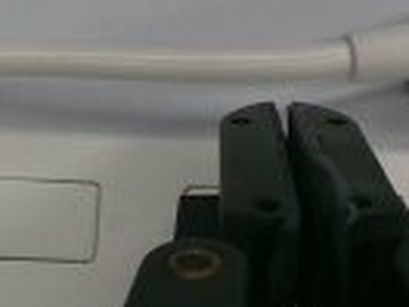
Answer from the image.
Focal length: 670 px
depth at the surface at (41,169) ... 11.8 cm
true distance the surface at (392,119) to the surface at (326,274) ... 8.0 cm
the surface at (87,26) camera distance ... 15.5 cm
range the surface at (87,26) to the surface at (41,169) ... 4.8 cm
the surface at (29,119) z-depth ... 14.8 cm
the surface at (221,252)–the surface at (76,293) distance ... 4.6 cm
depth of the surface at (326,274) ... 8.1 cm
